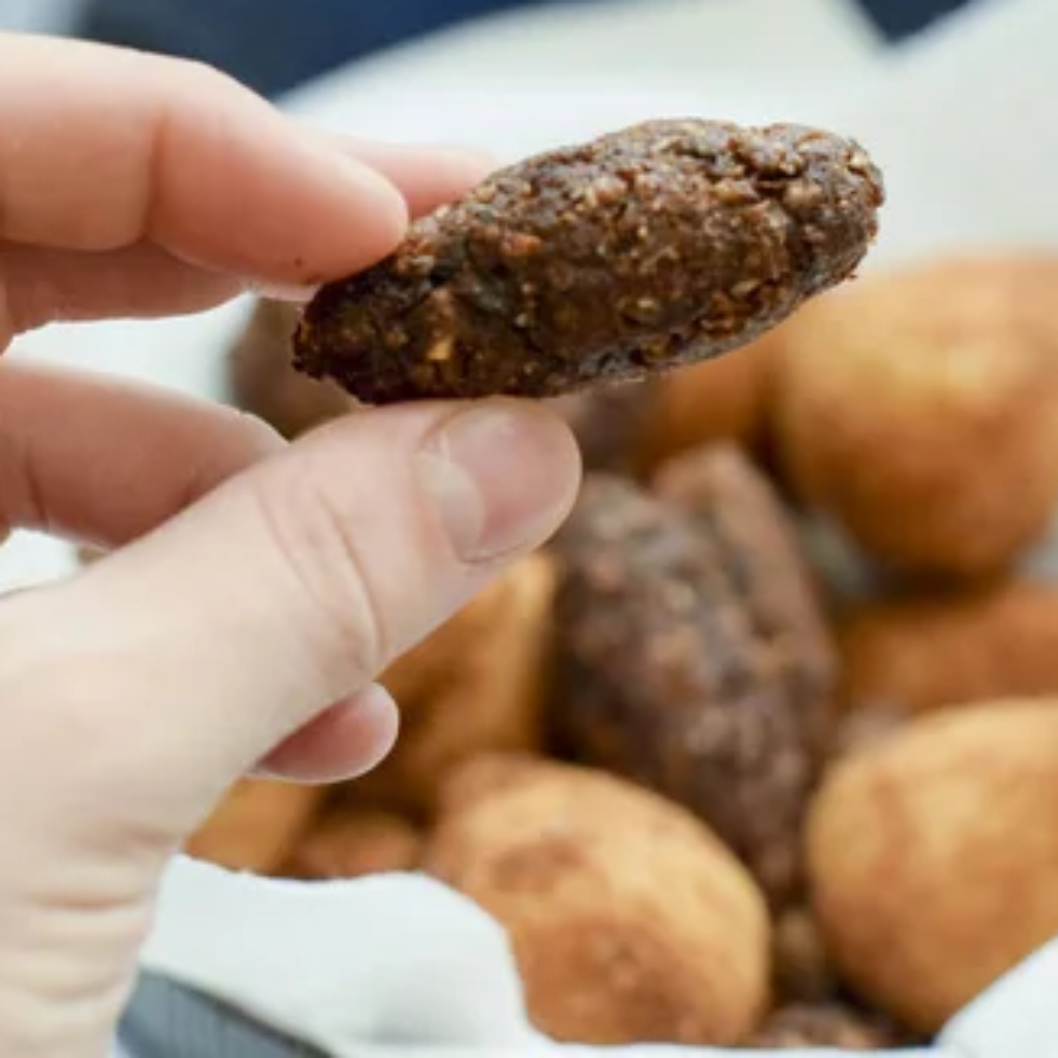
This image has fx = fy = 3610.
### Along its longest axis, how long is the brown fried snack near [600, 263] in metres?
Around 0.061 m.

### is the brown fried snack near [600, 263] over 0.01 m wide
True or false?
True.

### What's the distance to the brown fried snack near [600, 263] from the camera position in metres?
Around 0.359 m.

